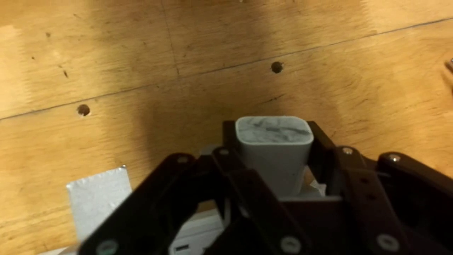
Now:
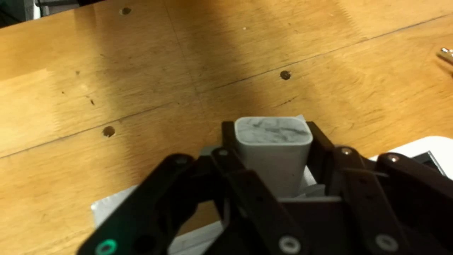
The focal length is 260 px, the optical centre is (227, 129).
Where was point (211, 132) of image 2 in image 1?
[189, 124]
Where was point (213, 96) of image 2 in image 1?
[196, 83]
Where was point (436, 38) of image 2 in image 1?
[450, 42]
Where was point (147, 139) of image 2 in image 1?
[123, 123]
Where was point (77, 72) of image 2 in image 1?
[47, 34]
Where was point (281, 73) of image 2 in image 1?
[273, 64]
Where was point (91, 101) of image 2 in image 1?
[64, 72]
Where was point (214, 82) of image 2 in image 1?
[199, 66]
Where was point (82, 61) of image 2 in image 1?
[54, 21]
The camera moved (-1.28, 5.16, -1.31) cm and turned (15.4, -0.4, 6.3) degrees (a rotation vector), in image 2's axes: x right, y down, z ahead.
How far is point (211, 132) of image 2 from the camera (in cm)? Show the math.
Same point in image 1: (189, 124)
Lens distortion: small
With the camera's turn undone = (189, 124) rotated by (-15.4, 0.4, -6.3) degrees = (193, 199)
Shift in y = 199 - 132 = 67 px
Pixels from centre = 199 - 129 = 70 px
Depth = (focal length × move down - pixels from centre × move ahead) / shift = (260 × 5.16 - 70 × (-1.31)) / 67 = (1341.6 - (-91.7)) / 67 = 1433.3 / 67 = 21.4 cm
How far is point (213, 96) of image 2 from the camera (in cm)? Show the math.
Same point in image 1: (196, 83)
Lens distortion: small
With the camera's turn undone = (196, 83) rotated by (-15.4, 0.4, -6.3) degrees = (197, 157)
Shift in y = 157 - 96 = 61 px
Pixels from centre = 157 - 129 = 28 px
Depth = (focal length × move down - pixels from centre × move ahead) / shift = (260 × 5.16 - 28 × (-1.31)) / 61 = (1341.6 - (-36.68)) / 61 = 1378.28 / 61 = 22.6 cm
